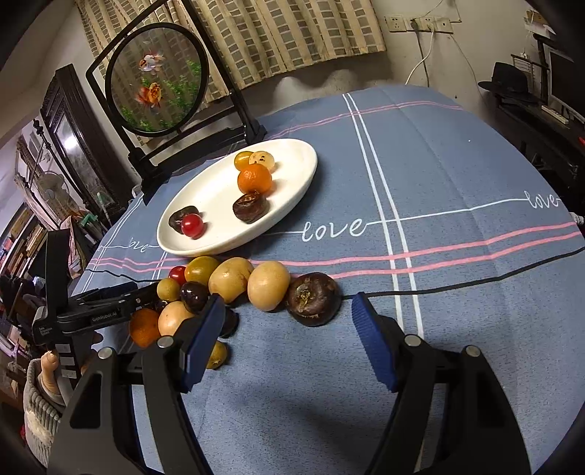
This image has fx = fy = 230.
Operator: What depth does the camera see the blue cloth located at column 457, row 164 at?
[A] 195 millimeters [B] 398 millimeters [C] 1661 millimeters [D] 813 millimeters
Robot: A
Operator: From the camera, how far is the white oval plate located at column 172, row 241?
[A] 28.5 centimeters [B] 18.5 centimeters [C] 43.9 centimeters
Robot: A
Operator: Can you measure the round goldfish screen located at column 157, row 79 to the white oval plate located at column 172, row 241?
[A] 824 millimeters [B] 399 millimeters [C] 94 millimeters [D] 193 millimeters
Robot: B
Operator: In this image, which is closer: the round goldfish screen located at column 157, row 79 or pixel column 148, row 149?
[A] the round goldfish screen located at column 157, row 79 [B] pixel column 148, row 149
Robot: A
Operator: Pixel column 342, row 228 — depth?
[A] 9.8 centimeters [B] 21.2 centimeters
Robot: B
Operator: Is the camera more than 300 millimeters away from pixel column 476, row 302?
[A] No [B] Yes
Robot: A
